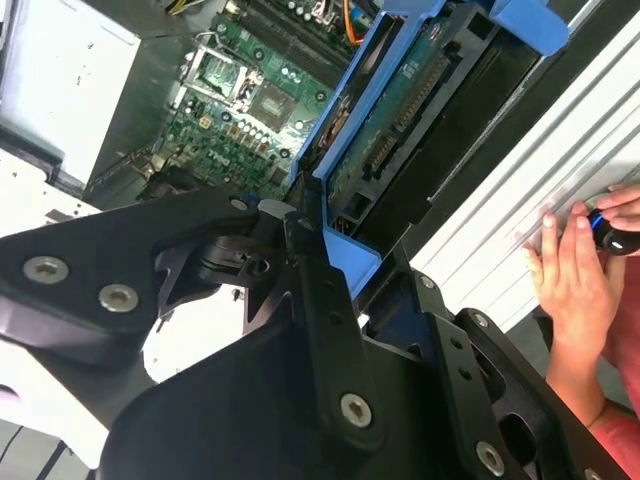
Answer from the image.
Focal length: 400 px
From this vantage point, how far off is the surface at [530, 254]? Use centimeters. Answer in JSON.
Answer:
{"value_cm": 50}
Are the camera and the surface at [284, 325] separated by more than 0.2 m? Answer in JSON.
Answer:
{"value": false}
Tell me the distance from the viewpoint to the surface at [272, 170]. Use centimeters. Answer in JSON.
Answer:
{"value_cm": 46}
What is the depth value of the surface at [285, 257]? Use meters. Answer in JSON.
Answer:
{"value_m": 0.11}
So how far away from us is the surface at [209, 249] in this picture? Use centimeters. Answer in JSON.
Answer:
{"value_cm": 11}
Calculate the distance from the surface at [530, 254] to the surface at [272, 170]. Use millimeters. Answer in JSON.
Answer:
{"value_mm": 342}
